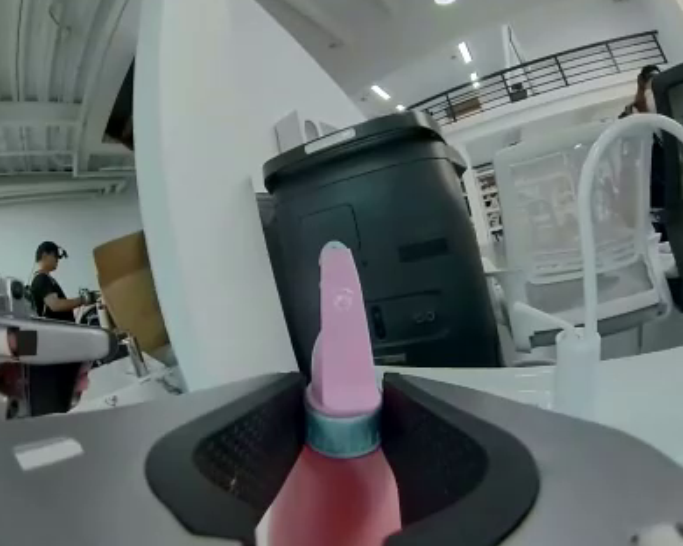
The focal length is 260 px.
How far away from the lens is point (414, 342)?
24.87 inches

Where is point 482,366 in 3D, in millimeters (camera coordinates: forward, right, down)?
(615, 358, 246)

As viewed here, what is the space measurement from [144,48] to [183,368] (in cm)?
92.2

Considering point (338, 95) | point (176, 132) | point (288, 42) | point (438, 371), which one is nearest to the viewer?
point (438, 371)

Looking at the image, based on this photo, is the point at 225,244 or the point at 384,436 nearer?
the point at 384,436

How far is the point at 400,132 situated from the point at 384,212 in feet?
0.631

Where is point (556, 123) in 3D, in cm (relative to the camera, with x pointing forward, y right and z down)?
(367.5, 410.4, -276.5)

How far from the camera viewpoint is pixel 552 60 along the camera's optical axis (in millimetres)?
3273

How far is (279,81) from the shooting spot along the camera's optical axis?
2.117 meters

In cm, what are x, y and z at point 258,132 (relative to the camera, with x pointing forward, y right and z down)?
(191.6, -68.6, -113.7)

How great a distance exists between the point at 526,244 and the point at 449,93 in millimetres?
5831

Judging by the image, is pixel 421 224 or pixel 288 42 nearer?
pixel 421 224

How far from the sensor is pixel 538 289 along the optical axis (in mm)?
604

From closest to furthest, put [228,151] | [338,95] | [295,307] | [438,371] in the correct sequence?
[438,371] < [228,151] < [295,307] < [338,95]

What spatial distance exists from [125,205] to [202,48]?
3638mm

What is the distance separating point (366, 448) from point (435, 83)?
6.761 meters

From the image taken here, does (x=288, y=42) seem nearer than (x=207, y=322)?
No

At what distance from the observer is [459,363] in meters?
0.615

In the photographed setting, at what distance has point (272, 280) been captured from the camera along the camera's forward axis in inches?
27.30

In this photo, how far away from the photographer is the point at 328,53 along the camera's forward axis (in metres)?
4.648

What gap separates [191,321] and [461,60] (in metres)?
6.600

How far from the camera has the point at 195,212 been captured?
532mm

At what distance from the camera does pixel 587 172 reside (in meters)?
0.203
